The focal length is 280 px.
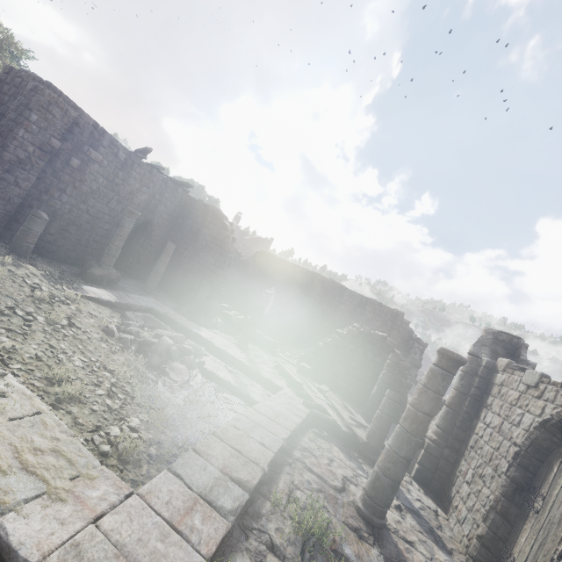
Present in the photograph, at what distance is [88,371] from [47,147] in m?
11.0

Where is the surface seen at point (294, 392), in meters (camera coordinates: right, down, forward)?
(0.52, 4.25, 10.76)

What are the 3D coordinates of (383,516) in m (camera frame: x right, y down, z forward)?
(2.13, 4.91, 5.85)

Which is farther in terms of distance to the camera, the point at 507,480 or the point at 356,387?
the point at 356,387

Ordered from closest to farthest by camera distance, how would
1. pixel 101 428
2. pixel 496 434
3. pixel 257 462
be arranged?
pixel 101 428 < pixel 257 462 < pixel 496 434

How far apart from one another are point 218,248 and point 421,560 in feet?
57.0

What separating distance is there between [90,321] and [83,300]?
167 centimetres

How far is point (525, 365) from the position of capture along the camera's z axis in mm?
8281

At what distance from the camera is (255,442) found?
5.95 meters

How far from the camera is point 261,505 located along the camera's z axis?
15.9ft

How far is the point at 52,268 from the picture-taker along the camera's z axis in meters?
11.3

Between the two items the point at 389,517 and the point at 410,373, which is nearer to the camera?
the point at 389,517

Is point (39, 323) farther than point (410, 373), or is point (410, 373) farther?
point (410, 373)

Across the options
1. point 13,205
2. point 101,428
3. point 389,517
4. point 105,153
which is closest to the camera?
point 101,428

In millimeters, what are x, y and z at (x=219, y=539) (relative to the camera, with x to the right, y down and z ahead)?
(-781, 3309, 3596)

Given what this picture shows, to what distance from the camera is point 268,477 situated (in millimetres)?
5598

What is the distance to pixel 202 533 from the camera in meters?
3.56

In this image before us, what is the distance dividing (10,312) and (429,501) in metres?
12.1

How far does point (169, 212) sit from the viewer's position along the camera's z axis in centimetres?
1955

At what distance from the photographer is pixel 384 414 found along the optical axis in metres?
9.24

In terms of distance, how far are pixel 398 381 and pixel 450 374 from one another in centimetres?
1003

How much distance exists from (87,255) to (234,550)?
16.4 m

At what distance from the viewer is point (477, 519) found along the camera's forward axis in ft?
22.0
